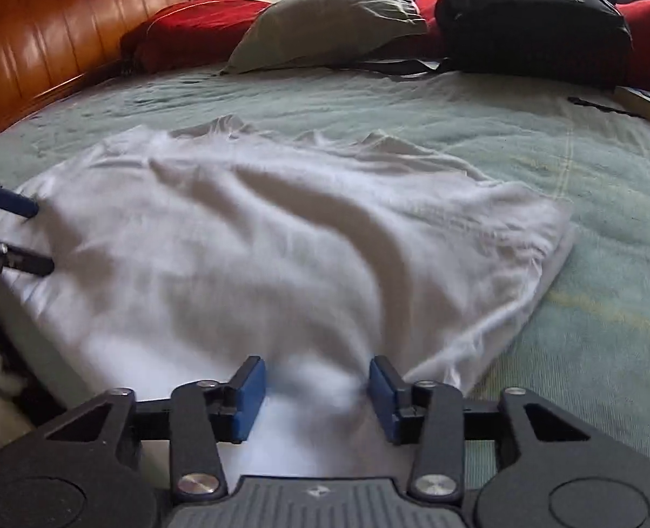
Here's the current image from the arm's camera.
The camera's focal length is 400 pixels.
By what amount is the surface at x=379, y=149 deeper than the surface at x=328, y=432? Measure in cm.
17.0 cm
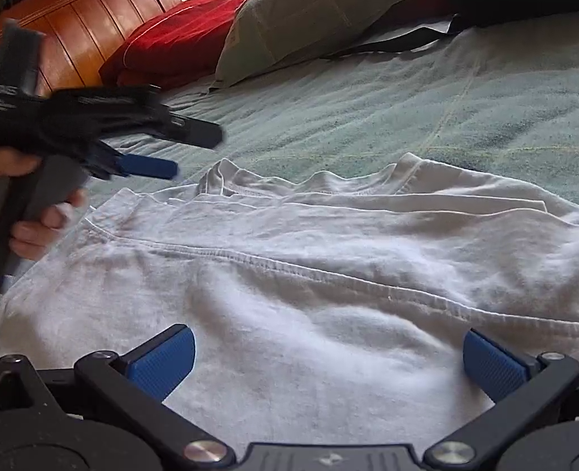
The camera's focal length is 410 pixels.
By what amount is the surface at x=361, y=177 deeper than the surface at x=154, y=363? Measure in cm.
17.0 cm
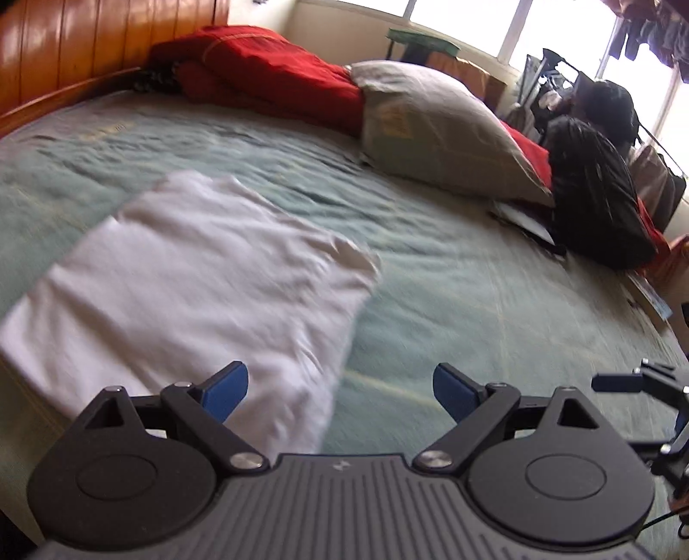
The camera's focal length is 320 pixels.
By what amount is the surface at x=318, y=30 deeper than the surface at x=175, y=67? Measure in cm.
121.5 cm
